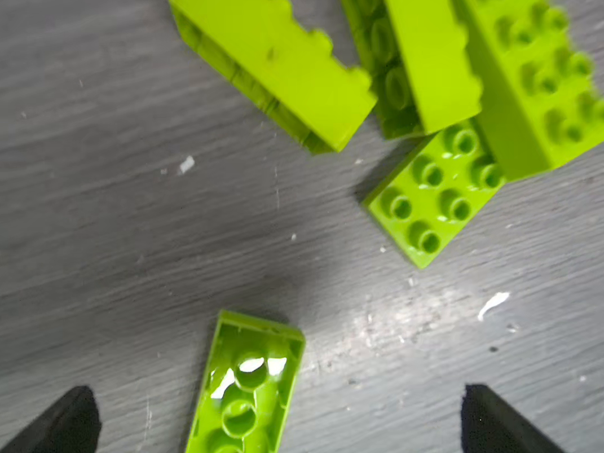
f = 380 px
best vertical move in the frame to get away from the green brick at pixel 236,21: down
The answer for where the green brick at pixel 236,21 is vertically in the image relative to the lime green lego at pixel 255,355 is up.
